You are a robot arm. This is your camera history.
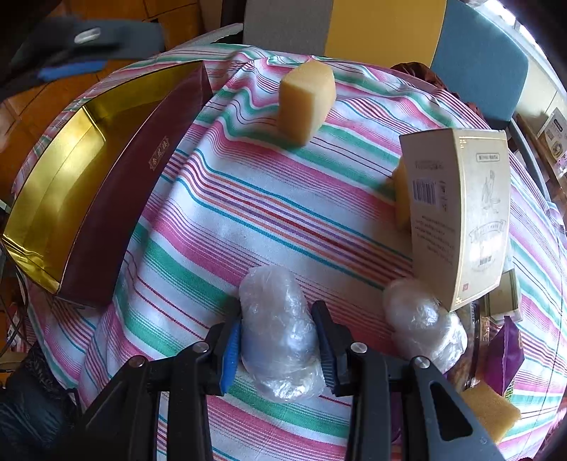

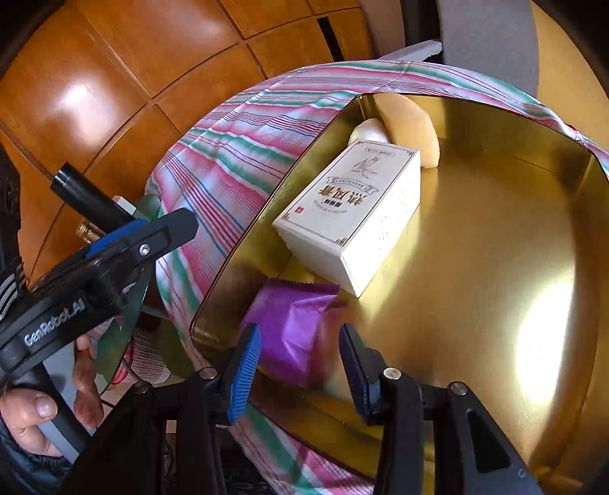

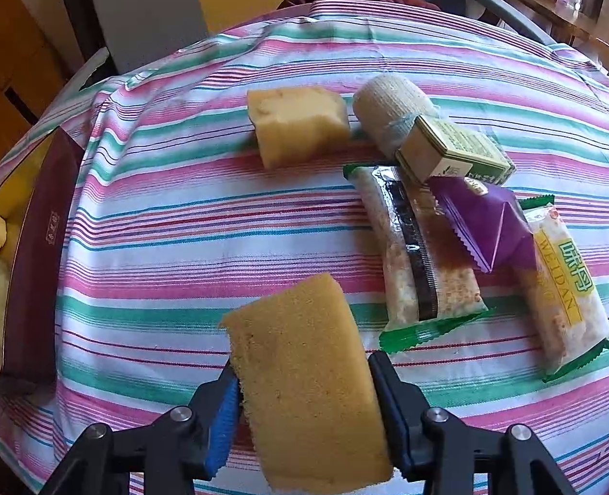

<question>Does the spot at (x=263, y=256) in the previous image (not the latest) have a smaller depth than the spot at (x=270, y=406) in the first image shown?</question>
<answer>no</answer>
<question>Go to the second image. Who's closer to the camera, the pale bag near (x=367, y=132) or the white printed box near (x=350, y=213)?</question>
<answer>the white printed box</answer>
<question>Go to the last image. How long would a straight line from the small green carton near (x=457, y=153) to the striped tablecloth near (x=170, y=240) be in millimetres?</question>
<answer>~179 mm</answer>
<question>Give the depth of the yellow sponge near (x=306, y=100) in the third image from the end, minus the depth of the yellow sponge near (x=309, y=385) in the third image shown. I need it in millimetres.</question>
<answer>49 mm</answer>
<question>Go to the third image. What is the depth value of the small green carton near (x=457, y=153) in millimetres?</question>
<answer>~127 mm</answer>
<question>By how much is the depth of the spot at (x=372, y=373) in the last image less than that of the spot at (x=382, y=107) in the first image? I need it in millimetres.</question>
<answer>99 mm</answer>
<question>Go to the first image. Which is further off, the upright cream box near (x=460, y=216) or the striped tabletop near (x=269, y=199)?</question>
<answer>the striped tabletop</answer>
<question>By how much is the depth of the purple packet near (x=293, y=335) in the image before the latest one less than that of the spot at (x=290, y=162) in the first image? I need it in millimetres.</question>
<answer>42 mm</answer>
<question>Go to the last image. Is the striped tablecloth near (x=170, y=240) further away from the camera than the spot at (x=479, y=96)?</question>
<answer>no</answer>
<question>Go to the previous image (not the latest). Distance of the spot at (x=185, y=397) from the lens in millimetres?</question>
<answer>~61 mm</answer>
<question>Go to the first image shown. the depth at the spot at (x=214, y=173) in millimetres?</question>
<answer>~163 mm</answer>
